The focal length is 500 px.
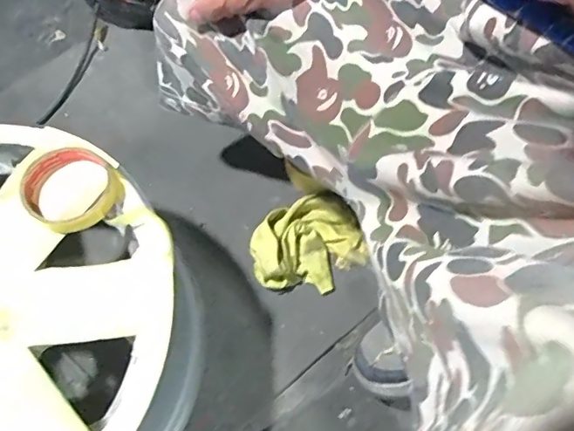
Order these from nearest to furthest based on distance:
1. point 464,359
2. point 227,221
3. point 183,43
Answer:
point 464,359, point 183,43, point 227,221

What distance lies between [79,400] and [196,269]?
0.667ft

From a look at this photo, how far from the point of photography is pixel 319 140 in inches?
16.54

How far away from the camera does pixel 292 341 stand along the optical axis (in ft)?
1.987

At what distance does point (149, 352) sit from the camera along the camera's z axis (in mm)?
434

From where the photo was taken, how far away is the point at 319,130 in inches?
16.61

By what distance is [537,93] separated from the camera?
12.65 inches

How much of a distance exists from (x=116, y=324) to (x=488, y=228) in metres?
0.321

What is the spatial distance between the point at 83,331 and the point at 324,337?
11.06 inches

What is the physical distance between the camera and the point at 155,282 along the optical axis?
1.487 feet

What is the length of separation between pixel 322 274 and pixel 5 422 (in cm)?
36.4

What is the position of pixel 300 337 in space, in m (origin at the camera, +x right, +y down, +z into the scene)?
(0.016, 0.148, 0.607)

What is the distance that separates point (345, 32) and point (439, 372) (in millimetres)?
287

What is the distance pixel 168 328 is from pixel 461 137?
0.288 meters

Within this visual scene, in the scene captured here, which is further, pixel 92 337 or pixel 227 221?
pixel 227 221

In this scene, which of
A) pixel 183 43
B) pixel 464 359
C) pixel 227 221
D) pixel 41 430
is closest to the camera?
pixel 464 359

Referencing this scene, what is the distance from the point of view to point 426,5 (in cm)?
42.7

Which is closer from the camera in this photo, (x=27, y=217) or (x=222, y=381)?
(x=27, y=217)

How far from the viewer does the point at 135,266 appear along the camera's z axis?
0.463 meters

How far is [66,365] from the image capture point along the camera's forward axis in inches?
23.21

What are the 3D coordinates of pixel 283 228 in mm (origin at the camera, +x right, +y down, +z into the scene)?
(-4, 16, 627)

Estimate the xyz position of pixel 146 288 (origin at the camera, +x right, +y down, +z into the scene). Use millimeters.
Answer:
(-127, 66, 451)
